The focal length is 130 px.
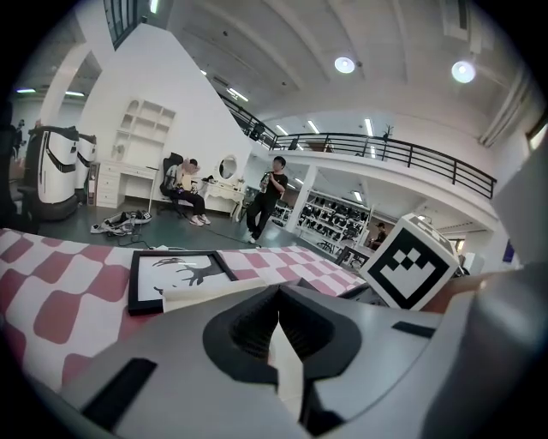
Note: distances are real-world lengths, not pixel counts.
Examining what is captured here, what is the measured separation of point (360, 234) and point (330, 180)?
2532mm

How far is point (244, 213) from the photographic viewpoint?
357.5 centimetres

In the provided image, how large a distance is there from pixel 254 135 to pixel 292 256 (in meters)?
5.583

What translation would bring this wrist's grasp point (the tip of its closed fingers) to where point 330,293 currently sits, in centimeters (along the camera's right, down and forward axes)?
(15.7, 16.2, 23.8)

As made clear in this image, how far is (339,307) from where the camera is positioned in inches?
2.52

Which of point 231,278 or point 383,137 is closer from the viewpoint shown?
point 231,278

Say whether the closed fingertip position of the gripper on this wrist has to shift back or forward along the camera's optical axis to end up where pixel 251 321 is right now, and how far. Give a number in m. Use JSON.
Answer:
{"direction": "back", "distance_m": 0.041}

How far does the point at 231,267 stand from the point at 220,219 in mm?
2874

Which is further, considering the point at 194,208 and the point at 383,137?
the point at 383,137

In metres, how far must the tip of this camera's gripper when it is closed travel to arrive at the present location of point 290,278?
0.289

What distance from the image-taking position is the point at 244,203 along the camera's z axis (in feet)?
11.398

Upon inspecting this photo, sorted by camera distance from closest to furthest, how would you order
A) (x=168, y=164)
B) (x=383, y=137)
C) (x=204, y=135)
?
(x=168, y=164), (x=204, y=135), (x=383, y=137)

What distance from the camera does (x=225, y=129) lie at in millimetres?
2566

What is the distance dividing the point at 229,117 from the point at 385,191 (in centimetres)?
470.1

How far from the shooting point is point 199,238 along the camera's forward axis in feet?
5.876

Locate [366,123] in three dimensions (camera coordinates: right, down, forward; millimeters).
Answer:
(3013, -3305, 3224)

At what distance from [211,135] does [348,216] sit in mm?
3957

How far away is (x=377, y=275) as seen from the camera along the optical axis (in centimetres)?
9.6

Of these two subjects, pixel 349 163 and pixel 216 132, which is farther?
pixel 349 163

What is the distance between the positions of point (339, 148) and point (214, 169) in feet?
11.842

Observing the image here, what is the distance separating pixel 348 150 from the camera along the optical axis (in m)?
3.283

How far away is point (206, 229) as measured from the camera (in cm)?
219.4

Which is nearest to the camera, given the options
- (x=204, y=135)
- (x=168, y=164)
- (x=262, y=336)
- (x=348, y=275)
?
(x=262, y=336)

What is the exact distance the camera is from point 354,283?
1.511 feet

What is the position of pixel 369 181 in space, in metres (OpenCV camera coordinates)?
(2.604, -1.146, 3.094)

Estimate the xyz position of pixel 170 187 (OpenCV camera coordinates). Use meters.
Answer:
(-1.930, -0.643, 1.965)

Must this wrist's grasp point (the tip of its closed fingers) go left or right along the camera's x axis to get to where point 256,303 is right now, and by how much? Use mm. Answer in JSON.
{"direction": "left", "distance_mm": 21}
